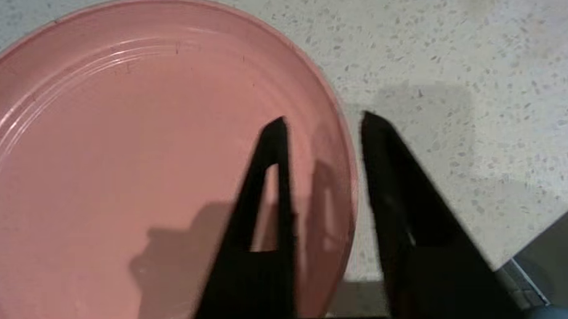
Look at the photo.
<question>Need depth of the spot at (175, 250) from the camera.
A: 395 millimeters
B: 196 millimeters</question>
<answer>B: 196 millimeters</answer>
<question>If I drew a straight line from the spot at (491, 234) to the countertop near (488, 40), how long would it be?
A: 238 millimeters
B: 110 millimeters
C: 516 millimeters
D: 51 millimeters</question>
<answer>B: 110 millimeters</answer>
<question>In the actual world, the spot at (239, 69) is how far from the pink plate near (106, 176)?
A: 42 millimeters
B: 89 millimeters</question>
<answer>B: 89 millimeters</answer>
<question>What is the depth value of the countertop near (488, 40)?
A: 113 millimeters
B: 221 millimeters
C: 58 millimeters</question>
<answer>B: 221 millimeters</answer>
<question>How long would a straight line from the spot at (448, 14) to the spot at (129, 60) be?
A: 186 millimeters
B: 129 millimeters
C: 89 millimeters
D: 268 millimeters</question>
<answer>A: 186 millimeters</answer>
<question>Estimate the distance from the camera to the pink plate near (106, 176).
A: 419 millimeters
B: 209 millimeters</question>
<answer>B: 209 millimeters</answer>
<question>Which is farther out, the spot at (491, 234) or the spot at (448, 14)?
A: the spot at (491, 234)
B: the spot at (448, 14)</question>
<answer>B: the spot at (448, 14)</answer>
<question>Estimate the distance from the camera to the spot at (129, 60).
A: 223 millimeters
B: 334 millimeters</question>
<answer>A: 223 millimeters</answer>
